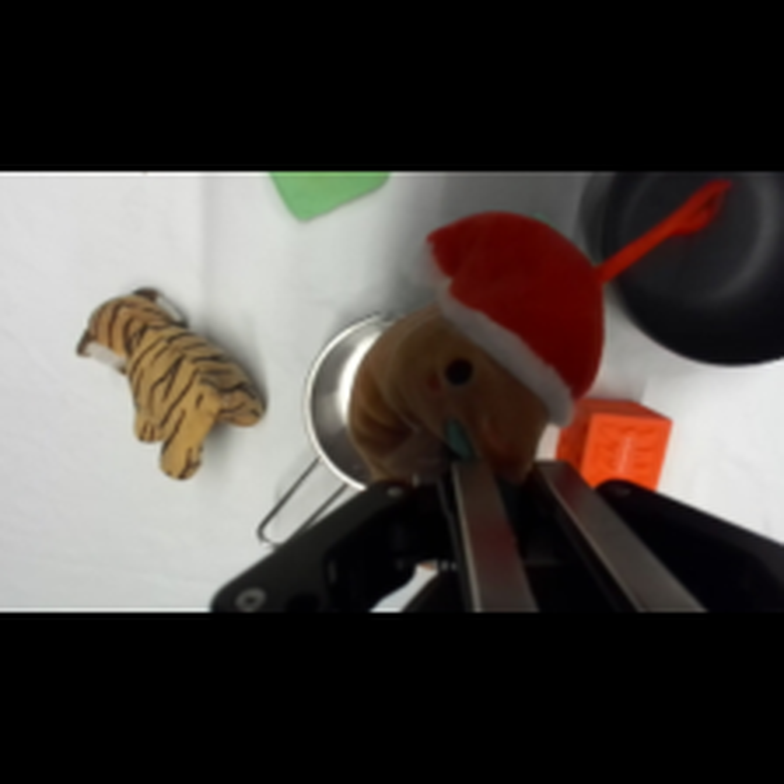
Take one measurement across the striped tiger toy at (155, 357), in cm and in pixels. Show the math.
Physical size ≈ 11.8 cm
Opposite edges: (111, 301), (213, 430)
Size in pixels = √((213 − 111)² + (430 − 301)²) = 164 px
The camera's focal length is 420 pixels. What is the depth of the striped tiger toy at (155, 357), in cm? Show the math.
Distance from the camera = focal length × physical size / size in pixels = 420 × 11.8 / 164 = 30.2 cm
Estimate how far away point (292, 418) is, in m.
0.352
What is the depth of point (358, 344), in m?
0.309
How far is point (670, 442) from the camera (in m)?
0.344
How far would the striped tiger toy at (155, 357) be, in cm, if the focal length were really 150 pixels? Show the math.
Distance from the camera = focal length × physical size / size in pixels = 150 × 11.8 / 164 = 10.8 cm
